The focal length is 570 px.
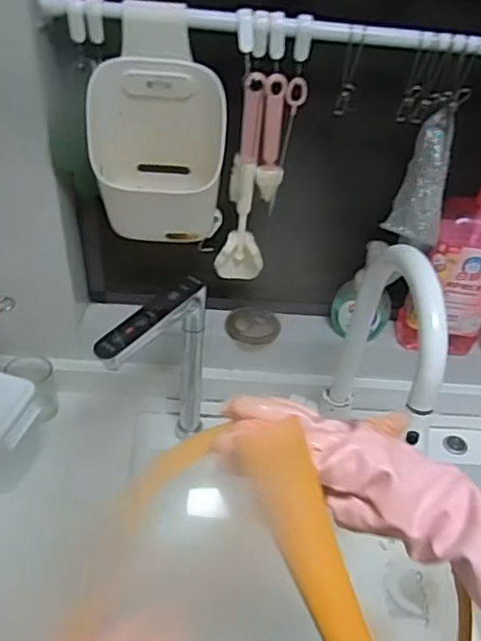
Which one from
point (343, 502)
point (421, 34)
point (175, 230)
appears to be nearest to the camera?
point (343, 502)

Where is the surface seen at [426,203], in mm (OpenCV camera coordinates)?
(238, -141, 776)

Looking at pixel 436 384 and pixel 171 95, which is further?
pixel 171 95

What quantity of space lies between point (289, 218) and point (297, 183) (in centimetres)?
4.9

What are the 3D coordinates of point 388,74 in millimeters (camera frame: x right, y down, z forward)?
(176, -280, 753)

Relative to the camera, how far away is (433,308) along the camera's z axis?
0.56 m

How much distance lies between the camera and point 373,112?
30.68 inches

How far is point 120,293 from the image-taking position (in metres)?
0.92

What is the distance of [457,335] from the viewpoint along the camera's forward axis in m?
0.89

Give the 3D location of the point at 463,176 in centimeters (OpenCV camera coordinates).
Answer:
(30.7, -18.8, 84.4)

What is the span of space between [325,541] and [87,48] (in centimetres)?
59.4

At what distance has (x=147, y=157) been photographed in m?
0.80

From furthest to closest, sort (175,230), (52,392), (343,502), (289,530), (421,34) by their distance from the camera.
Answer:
(52,392), (175,230), (421,34), (343,502), (289,530)

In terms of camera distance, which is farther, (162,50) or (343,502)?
(162,50)

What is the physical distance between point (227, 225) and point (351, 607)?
58.4cm

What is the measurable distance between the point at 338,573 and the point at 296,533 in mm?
37

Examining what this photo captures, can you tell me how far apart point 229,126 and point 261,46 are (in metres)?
0.08

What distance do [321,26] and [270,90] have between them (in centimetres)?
8.0

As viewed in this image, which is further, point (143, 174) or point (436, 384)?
point (143, 174)

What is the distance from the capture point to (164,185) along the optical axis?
0.82 m

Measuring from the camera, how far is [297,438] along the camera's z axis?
1.136ft

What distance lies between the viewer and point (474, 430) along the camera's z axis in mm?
943

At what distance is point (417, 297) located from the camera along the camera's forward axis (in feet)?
1.87
